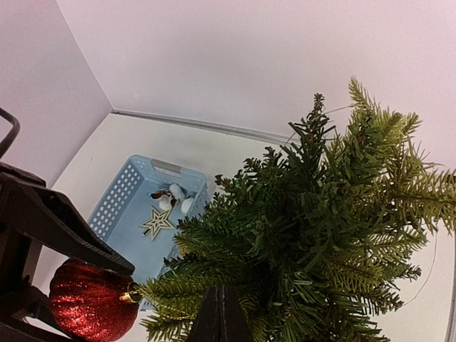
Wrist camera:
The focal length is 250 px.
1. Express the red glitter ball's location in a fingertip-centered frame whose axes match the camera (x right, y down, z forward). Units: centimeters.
-7.1, 2.0, 1.0
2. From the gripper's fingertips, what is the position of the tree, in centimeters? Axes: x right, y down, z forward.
4.0, -1.4, 2.8
